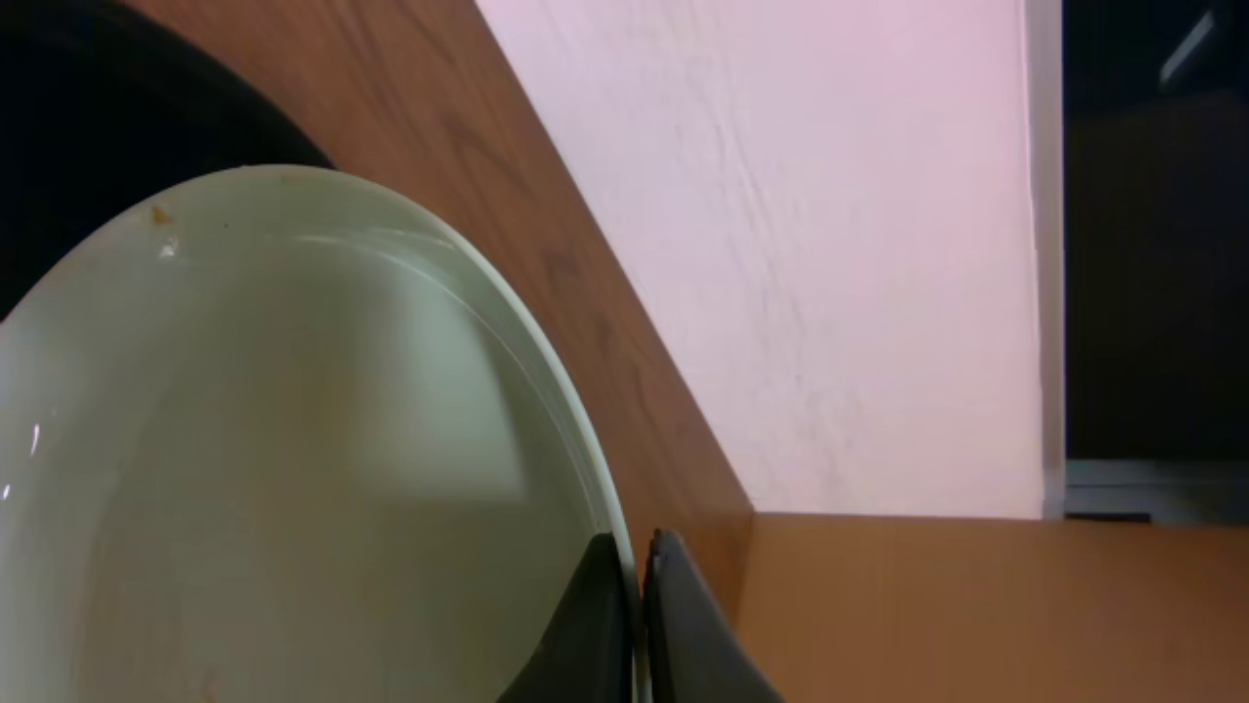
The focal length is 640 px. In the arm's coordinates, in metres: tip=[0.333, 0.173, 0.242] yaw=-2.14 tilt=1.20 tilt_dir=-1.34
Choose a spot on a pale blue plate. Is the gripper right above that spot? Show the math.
Pale blue plate: pixel (293, 452)
Spot straight below the gripper: (256, 565)
Gap right in the picture ≈ 0.000 m
Gap up in the picture ≈ 0.025 m
Picture right, in the arm's axes = (cos(yaw), sin(yaw)) = (cos(-2.14), sin(-2.14)) = (-0.539, -0.842)
Picture up, in the arm's axes = (-sin(yaw), cos(yaw)) = (0.842, -0.539)
Move = gap right * picture right + gap up * picture up = 0.000 * (-0.539, -0.842) + 0.025 * (0.842, -0.539) = (0.021, -0.013) m
Target = tip + move = (0.333, 0.173) + (0.021, -0.013) = (0.354, 0.160) m
Distance to move = sqrt(0.021^2 + (-0.013)^2) = 0.025 m
Lined up (within 0.02 m)? 0.025 >= 0.02, so no
